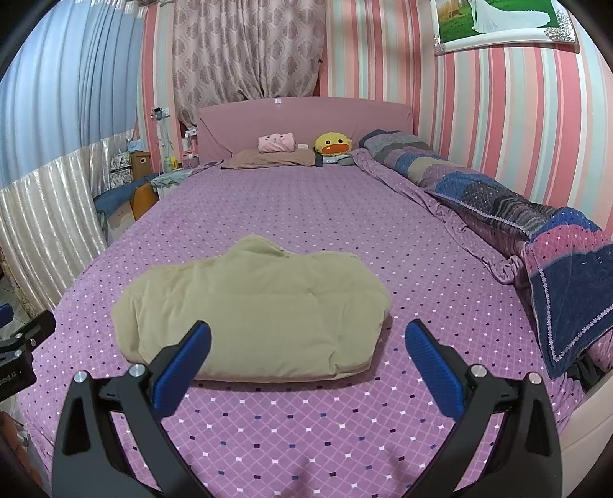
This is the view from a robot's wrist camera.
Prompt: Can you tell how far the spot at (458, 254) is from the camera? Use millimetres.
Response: 623 millimetres.

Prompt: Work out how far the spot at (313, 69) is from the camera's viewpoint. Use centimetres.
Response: 150.1 centimetres.

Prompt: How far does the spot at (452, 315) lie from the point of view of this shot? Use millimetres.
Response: 427 millimetres.

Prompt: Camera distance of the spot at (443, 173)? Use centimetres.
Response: 84.6 centimetres.

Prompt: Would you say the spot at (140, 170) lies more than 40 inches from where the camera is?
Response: Yes.

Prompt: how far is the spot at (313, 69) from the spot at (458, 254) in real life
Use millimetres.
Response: 1789 millimetres.

